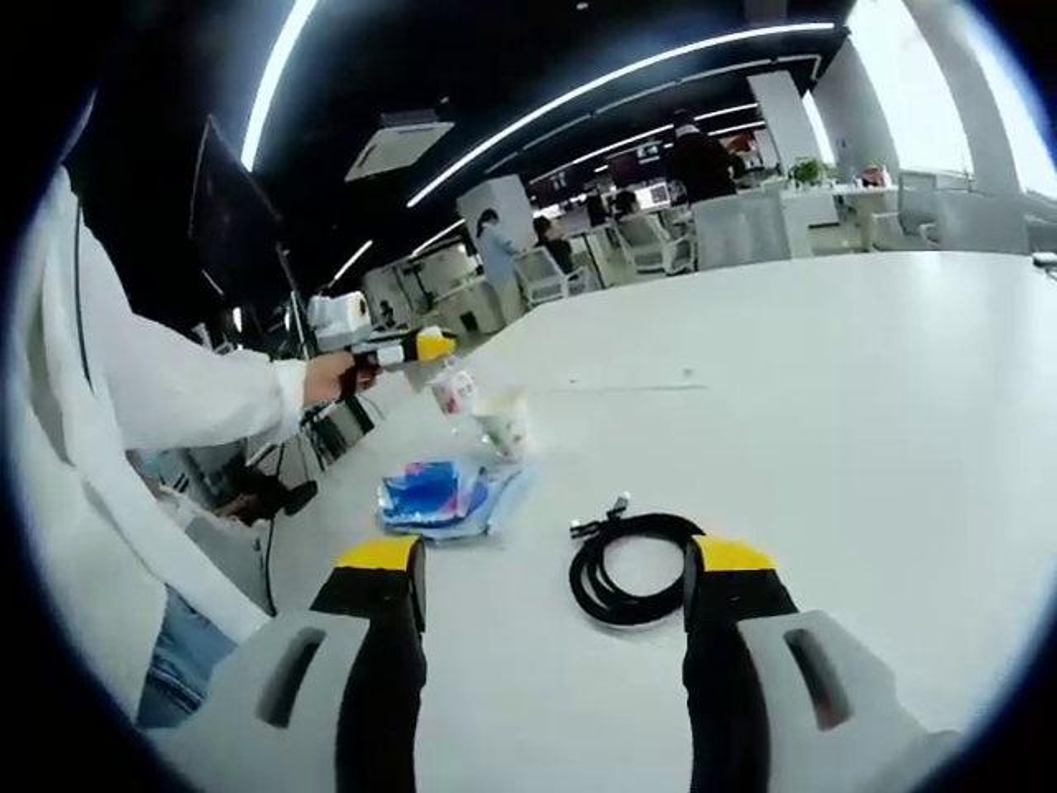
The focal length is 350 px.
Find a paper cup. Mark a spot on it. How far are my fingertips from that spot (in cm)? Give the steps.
Where the fingertips would meet: at (576, 527), depth ≈ 12.8 cm
Paper cup: at (501, 413), depth ≈ 40.9 cm
Forward = object depth − fingertip depth = 40.9 − 12.8 = 28.1 cm
Right of the fingertips ≈ -6.6 cm
Down from the fingertips ≈ -2.1 cm
Total distance = √(forward² + right² + down²) = √(28.1² + (-6.6)² + (-2.1)²) = 28.9 cm
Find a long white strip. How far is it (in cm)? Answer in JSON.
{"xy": [540, 111], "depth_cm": 339.0}
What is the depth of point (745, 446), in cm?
30.3
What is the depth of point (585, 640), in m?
0.201
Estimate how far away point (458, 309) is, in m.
5.061
